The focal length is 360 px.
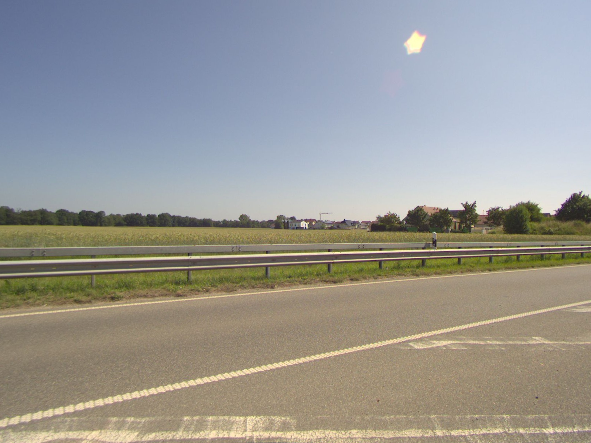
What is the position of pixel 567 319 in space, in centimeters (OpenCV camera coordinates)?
(438, 153, 611)

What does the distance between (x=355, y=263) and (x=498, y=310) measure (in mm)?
5118

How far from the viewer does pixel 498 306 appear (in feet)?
22.7

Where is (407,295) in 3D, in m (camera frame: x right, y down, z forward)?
(2.26, 1.46, 7.53)

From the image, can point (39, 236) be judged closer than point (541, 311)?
No

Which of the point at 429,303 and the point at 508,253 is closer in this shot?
the point at 429,303

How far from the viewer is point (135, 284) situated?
711cm

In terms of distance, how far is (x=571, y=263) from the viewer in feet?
50.2

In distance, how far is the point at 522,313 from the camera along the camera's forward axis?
6391mm

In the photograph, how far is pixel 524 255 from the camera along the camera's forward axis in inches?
636

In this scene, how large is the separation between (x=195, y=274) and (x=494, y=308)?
681cm

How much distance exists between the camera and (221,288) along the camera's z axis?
757 cm

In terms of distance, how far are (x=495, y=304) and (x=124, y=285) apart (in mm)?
7196

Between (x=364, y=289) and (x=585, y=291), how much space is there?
5297 mm

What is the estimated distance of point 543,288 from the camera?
29.8 ft

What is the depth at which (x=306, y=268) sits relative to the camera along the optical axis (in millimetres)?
10316

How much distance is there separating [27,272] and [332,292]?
5.79m

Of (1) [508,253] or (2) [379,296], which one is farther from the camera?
(1) [508,253]

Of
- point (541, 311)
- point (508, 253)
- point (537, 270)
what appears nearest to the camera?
point (541, 311)

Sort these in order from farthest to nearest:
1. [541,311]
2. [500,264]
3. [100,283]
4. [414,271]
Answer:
[500,264] > [414,271] > [100,283] > [541,311]

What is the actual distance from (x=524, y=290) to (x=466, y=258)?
6746 millimetres

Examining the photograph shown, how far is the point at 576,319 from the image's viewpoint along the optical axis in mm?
6128

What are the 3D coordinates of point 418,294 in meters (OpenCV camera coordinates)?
(2.56, 1.47, 7.75)
